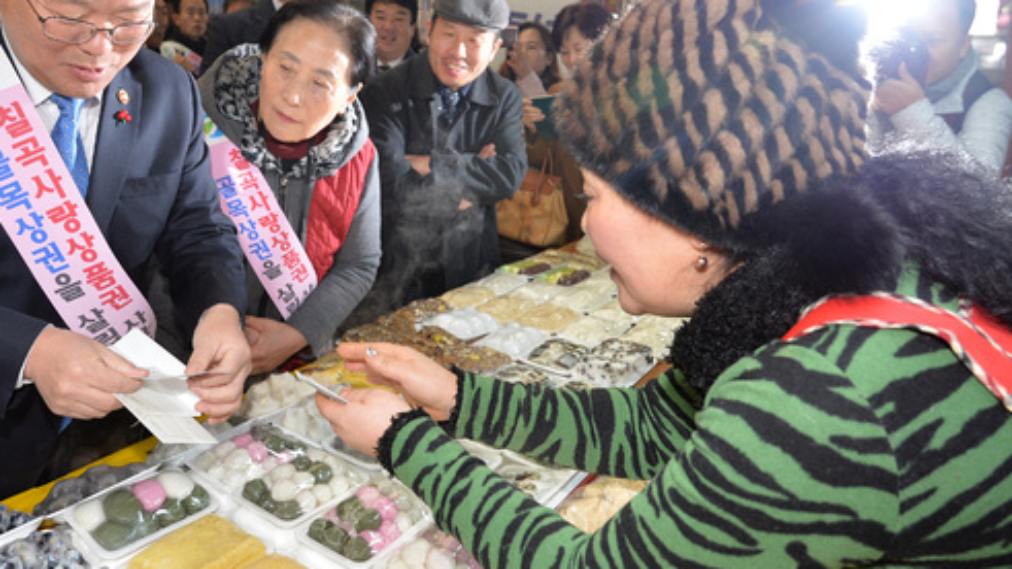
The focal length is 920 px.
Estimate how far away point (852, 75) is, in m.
0.73
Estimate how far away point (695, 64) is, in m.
0.73
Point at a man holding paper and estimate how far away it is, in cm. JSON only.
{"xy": [15, 201], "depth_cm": 110.6}
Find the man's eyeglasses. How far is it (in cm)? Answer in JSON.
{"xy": [83, 27], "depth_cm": 101.2}
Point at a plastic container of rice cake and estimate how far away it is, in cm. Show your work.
Pixel: (141, 512)
Edge pixels: (79, 534), (211, 485)
Size in pixels = √((211 − 79)² + (534 − 485)²) = 141 px
Actual size ≈ 16.1 cm
Depth = focal length × actual size / size in pixels = 920 × 16.1 / 141 = 105.0 cm
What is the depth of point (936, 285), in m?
0.70
